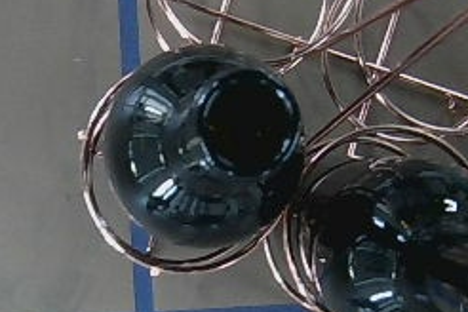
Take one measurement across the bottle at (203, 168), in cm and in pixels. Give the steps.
Actual size ≈ 6.8 cm
Edges: (203, 46), (203, 246)
Size in pixels = 246 - 46 = 200 px
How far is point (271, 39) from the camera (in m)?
0.465
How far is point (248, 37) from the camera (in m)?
0.464
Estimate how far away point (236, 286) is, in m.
0.472
